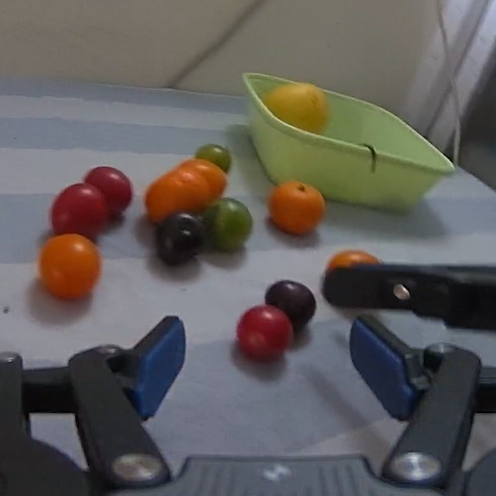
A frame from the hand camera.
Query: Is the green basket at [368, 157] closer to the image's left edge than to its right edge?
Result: No
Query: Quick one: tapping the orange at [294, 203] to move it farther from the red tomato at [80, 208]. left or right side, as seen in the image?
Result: Left
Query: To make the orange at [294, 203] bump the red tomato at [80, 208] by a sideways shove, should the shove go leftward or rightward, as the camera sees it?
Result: Leftward
